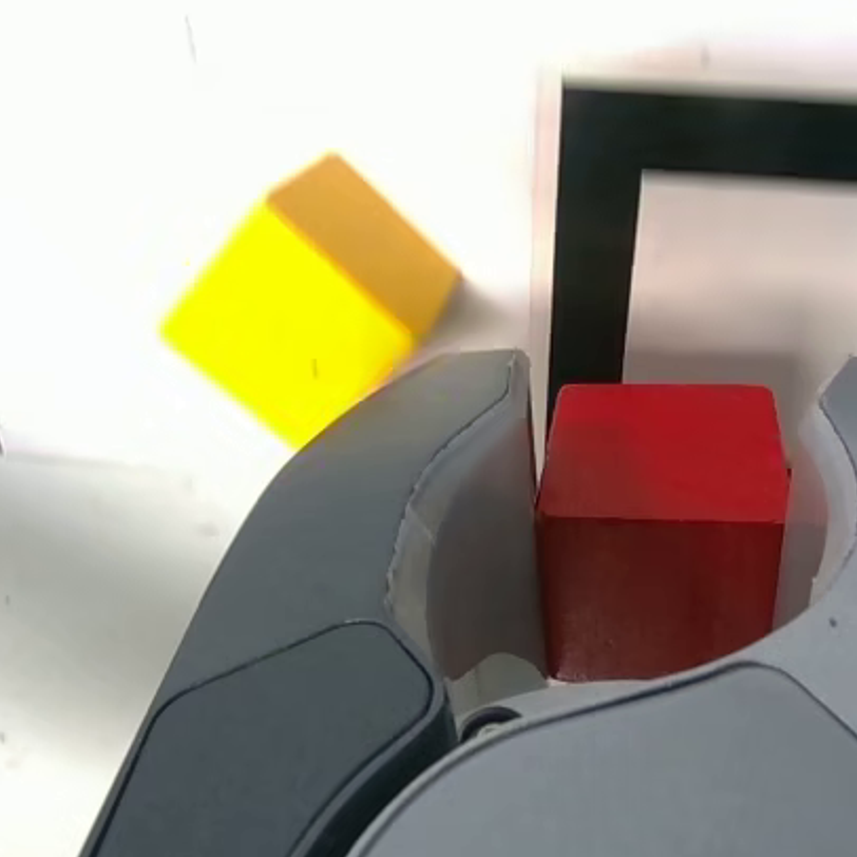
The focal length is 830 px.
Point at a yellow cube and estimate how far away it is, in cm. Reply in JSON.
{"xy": [324, 288], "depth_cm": 15.5}
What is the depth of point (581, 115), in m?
0.171
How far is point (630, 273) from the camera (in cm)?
18.8
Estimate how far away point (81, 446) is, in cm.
23.6
